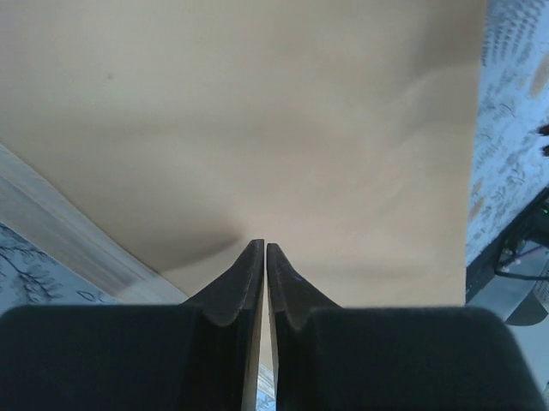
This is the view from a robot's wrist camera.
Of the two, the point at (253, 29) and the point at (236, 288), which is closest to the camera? point at (236, 288)
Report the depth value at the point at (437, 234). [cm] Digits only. 32.2
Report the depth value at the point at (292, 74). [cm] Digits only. 14.5
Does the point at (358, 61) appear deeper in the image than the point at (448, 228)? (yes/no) no
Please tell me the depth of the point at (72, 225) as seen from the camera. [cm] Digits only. 11.8
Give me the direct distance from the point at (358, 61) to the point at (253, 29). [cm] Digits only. 6.4
